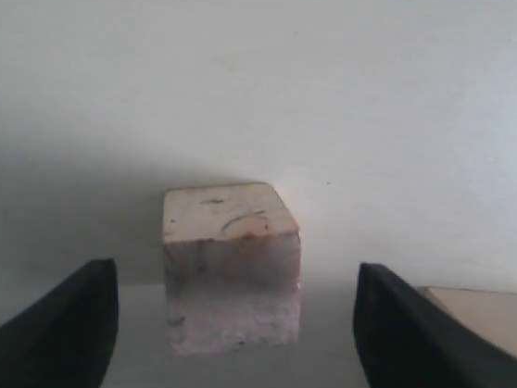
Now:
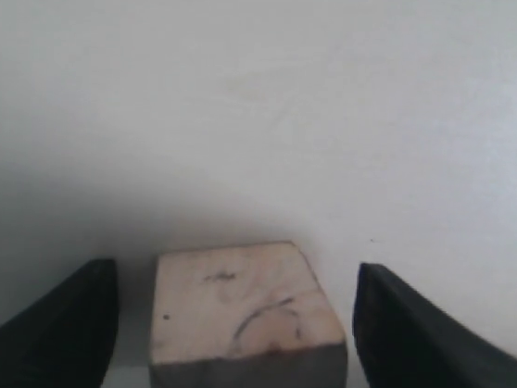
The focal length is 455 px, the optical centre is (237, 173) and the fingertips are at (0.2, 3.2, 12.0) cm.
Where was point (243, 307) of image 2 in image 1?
[228, 215]
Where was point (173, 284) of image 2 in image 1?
[177, 205]
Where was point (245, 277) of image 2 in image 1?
[230, 201]
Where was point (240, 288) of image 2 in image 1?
[227, 206]
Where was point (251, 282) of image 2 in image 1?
[235, 204]
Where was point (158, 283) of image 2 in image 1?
[166, 205]
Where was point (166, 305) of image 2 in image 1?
[172, 215]
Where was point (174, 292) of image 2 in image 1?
[178, 209]
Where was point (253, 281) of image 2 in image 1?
[236, 203]
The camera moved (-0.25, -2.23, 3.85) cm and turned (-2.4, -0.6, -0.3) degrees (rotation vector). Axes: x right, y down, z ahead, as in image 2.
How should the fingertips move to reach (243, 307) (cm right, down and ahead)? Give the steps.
Match in image 1: (228, 215)
Lens distortion: small
Without the rotation = (228, 215) rotated by (2.4, 0.6, 0.3) degrees = (233, 196)
Disparity in y = 196 - 307 = -111 px
Pixels from centre = 196 - 173 = 23 px
Depth = (focal length * move down - pixels from centre * move ahead) / disparity = (455 * (-2.23) - 23 * 3.85) / (-111) = (-1014.65 - 88.55) / (-111) = -1103.2 / (-111) = 9.9 cm
Right of the camera = (x - centre x) * depth / focal length = (243 - 237) * 9.9 / 455 = 0.1 cm
Down from the camera = (y - centre y) * depth / focal length = (307 - 173) * 9.9 / 455 = 2.9 cm
From the fingertips = (right, down, depth) - fingertips = (0.1, 2.9, 9.9) - (0.2, 3.2, 12.0) = (-0.1, -0.3, -2.1) cm
Between the fingers? yes
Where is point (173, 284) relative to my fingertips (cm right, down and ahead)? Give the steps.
Match in image 1: (177, 205)
Lens distortion: small
Without the rotation = (177, 205) rotated by (2.4, 0.6, 0.3) degrees = (182, 186)
Disparity in y = 186 - 284 = -98 px
Pixels from centre = 186 - 173 = 13 px
Depth = (focal length * move down - pixels from centre * move ahead) / disparity = (455 * (-2.23) - 13 * 3.85) / (-98) = (-1014.65 - 50.05) / (-98) = -1064.7 / (-98) = 10.9 cm
Right of the camera = (x - centre x) * depth / focal length = (173 - 237) * 10.9 / 455 = -1.5 cm
Down from the camera = (y - centre y) * depth / focal length = (284 - 173) * 10.9 / 455 = 2.7 cm
From the fingertips = (right, down, depth) - fingertips = (-1.5, 2.7, 10.9) - (0.2, 3.2, 12.0) = (-1.7, -0.5, -1.1) cm
Between the fingers? yes
